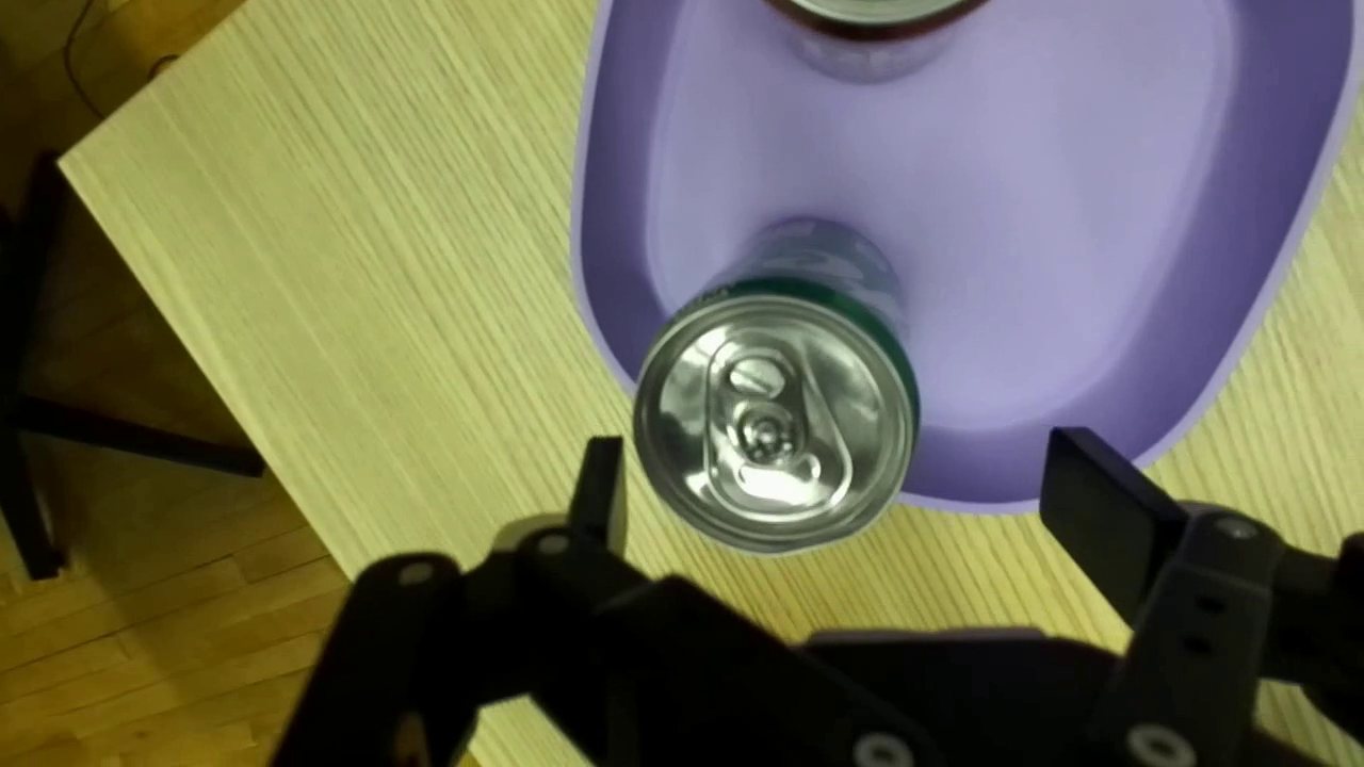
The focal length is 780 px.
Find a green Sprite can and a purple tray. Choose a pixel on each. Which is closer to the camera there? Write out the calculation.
Green Sprite can: at (779, 395), depth ≈ 14.8 cm
Purple tray: at (1077, 177), depth ≈ 22.5 cm
Depths: 14.8 < 22.5
Closer to the camera: green Sprite can
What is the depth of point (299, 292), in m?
0.285
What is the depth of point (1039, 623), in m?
0.267
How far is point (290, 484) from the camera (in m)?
0.312
